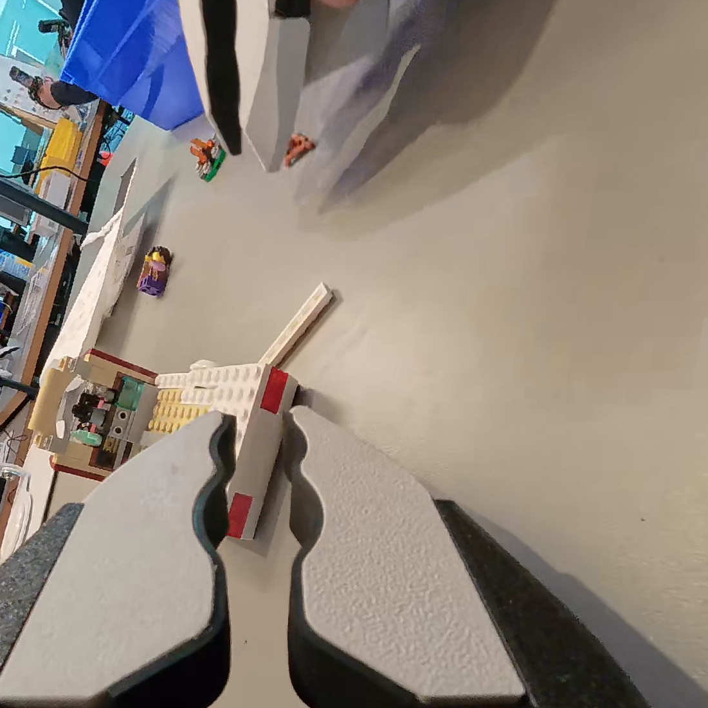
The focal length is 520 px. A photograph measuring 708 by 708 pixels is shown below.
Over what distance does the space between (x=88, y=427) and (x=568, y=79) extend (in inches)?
9.23

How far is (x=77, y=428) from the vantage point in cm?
24.3

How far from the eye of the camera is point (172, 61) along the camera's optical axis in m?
0.39

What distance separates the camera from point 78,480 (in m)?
0.39

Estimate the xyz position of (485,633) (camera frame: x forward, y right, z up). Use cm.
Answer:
(6.9, 1.8, -3.9)

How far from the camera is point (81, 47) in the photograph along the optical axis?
1.338 feet

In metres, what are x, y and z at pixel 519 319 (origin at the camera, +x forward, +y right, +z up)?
(0.148, 0.041, 0.006)

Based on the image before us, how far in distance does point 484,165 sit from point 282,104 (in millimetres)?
80

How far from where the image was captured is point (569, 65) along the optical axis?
175mm

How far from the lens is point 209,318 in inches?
11.85

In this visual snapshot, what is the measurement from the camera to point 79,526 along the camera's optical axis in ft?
0.25

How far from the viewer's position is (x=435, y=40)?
0.763ft

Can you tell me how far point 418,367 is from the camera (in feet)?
0.55

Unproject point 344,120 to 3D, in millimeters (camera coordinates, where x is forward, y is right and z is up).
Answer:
(266, -8, 102)

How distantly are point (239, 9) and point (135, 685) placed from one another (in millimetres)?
217
